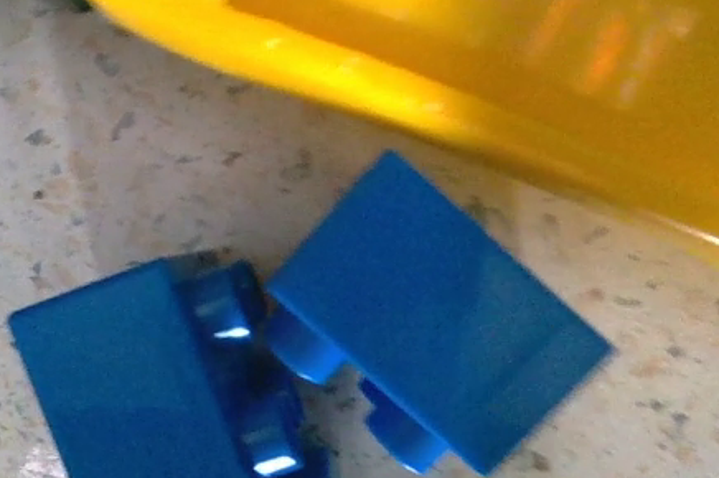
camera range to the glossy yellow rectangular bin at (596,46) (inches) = 2
